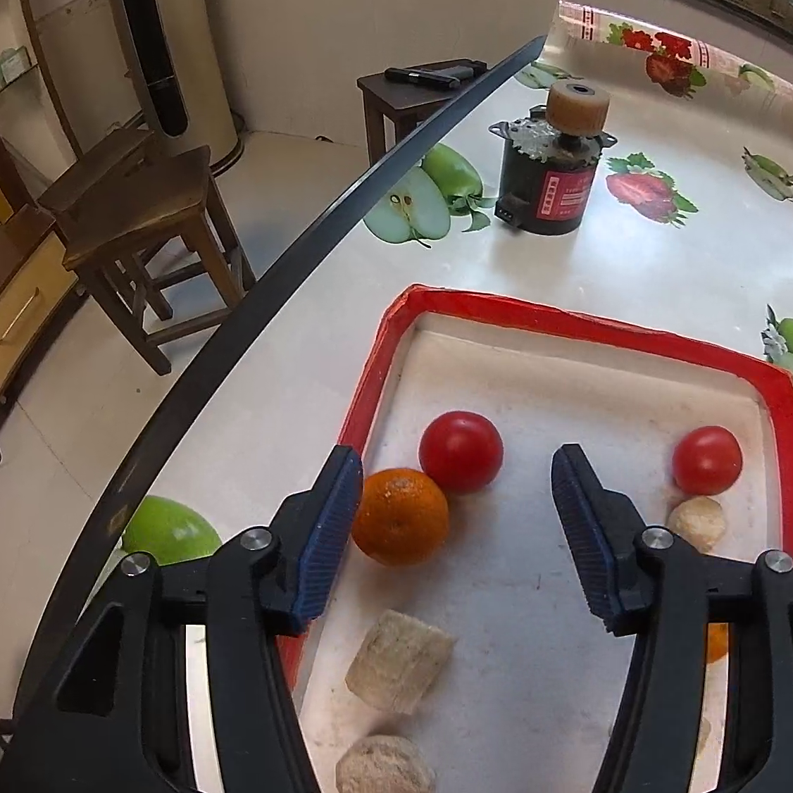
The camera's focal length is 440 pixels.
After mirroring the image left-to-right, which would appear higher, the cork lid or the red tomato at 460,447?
the cork lid

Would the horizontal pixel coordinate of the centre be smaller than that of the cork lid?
yes

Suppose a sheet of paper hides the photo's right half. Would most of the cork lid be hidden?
yes

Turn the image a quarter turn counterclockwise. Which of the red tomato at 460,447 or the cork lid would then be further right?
the red tomato

